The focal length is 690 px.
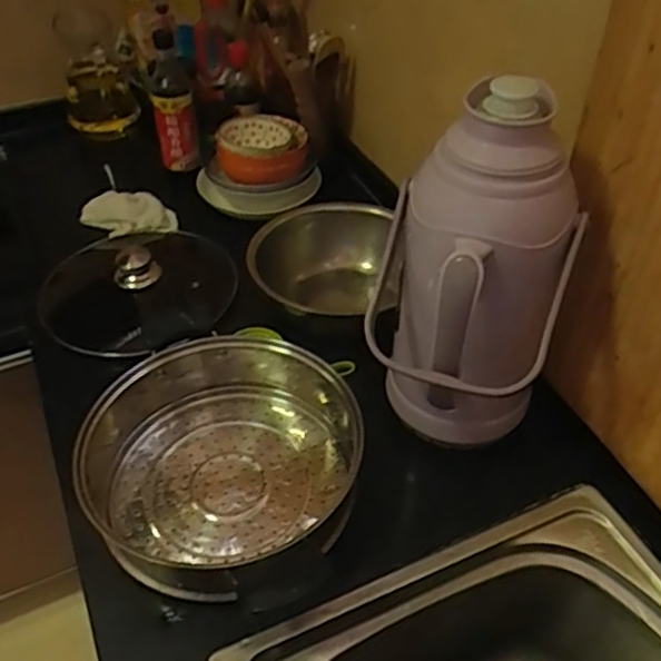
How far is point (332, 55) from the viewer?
106.5 cm

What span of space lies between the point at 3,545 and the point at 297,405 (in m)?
0.744

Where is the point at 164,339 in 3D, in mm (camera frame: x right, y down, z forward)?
(-193, 11, 798)

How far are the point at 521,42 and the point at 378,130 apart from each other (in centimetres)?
38.7

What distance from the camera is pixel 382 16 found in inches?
40.86

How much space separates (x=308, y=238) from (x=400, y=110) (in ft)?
0.917

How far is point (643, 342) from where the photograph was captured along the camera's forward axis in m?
0.644

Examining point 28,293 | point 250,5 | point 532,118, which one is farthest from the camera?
point 250,5

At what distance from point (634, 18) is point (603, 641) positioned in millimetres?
598

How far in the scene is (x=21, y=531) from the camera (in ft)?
4.031

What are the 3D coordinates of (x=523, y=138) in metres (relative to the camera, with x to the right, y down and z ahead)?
(0.157, -0.156, 0.560)

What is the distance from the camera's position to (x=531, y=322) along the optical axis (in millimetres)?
637

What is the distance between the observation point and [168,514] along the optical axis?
735mm

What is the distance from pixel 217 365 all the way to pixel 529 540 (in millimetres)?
392

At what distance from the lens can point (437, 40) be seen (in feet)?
3.091

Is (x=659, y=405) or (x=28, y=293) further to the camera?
(x=28, y=293)

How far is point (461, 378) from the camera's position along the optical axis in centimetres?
62.5

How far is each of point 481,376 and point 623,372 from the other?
15.6 centimetres

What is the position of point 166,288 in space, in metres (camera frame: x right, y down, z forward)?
(-0.247, -0.063, 1.039)

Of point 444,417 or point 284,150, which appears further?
point 284,150

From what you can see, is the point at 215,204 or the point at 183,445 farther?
the point at 215,204

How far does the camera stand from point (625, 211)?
0.627 meters

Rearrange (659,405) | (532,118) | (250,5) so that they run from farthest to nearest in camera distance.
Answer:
1. (250,5)
2. (659,405)
3. (532,118)
